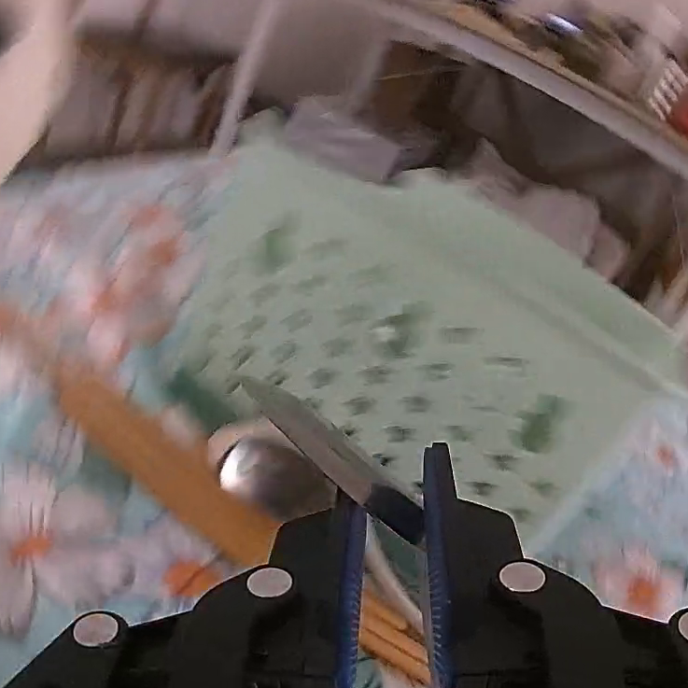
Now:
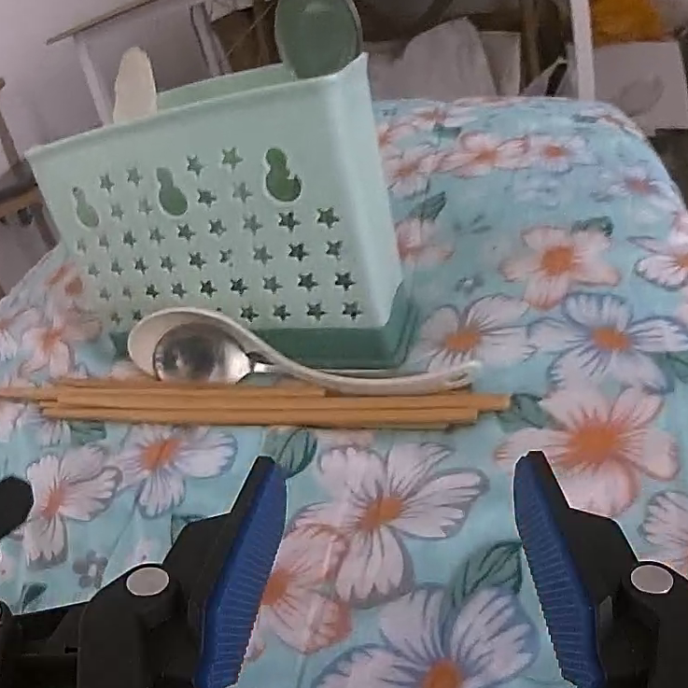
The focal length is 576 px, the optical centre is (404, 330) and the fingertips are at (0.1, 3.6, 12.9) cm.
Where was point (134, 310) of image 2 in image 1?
[234, 376]
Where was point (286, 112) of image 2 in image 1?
[609, 382]
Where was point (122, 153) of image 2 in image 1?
[383, 245]
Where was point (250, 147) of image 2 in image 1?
[537, 376]
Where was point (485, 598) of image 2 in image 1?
out of view
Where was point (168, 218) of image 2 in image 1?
[369, 347]
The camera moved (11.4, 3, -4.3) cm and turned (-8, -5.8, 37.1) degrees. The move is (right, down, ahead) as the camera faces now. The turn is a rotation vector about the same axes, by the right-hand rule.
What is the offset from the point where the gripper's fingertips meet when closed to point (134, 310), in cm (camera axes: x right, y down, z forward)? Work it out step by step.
Match in image 1: (234, 376)
Lens distortion: too large to triangulate
Depth by eye ~ 29.1 cm
Right of the camera ~ -14.8 cm
Down from the camera ~ -1.1 cm
From the fingertips = (right, down, depth) - fingertips = (-14.8, -1.1, 29.1) - (0.1, 3.6, 12.9) = (-14.9, -4.7, 16.2) cm
Between the fingers? no
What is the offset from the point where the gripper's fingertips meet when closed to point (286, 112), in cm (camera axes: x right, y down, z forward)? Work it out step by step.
Match in image 1: (609, 382)
Lens distortion: noticeable, but triangulation still works here
Corrected for the turn = (609, 382) rotated by (8, 5.8, -37.1) degrees = (640, 147)
Parallax in x = 640 - 286 = 354 px
Pixels from centre = 640 - 404 = 236 px
Depth = (focal length * move right - pixels from centre * move ahead) / parallax = (576 * 11.4 - 236 * (-4.3)) / 354 = (6566.4 - (-1014.8)) / 354 = 7581.2 / 354 = 21.4 cm
Right of the camera ~ -4.7 cm
Down from the camera ~ -8.7 cm
From the fingertips = (right, down, depth) - fingertips = (-4.7, -8.7, 21.4) - (0.1, 3.6, 12.9) = (-4.8, -12.3, 8.5) cm
Between the fingers? no
